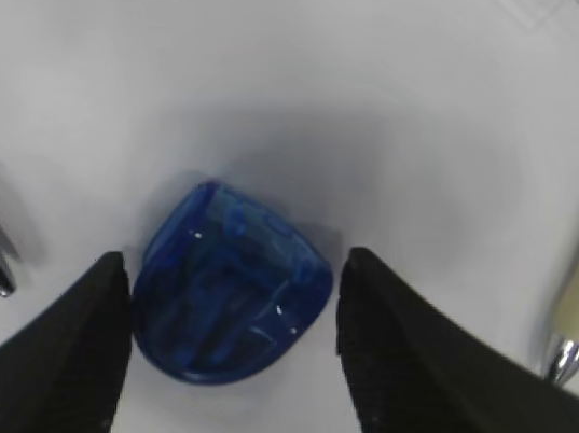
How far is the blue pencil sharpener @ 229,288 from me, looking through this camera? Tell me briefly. The camera is separated from the blue pencil sharpener @ 229,288 by 4.4 inches.
